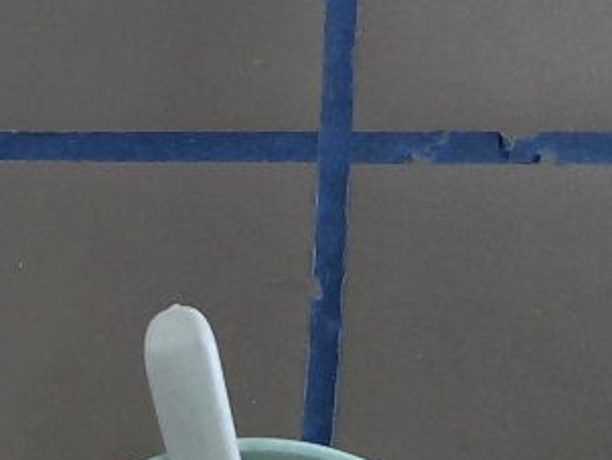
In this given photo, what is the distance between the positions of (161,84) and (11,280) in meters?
0.080

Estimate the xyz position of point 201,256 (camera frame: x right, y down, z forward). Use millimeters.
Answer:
(-32, 8, 289)

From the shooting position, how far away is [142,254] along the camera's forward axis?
0.291 meters

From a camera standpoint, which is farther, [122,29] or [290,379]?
[122,29]

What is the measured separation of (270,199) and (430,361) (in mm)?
68

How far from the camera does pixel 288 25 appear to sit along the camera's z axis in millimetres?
305

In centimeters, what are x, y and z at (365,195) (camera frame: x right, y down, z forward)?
(1.8, -1.0, 28.9)

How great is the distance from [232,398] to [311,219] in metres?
0.059

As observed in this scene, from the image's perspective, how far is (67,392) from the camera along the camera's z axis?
28.3cm

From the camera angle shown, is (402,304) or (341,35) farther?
(341,35)

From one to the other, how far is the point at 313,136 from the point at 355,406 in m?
0.084

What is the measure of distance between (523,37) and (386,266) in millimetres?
80

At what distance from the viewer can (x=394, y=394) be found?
27.4 centimetres

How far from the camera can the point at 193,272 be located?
28.8 cm

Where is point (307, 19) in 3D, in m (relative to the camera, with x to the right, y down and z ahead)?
(0.000, -0.066, 0.305)

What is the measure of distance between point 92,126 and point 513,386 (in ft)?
0.501

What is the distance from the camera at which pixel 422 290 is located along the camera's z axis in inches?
11.05

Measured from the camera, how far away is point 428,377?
0.900ft

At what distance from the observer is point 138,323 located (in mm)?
286

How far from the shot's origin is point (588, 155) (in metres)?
0.286

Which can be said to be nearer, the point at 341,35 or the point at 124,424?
the point at 124,424
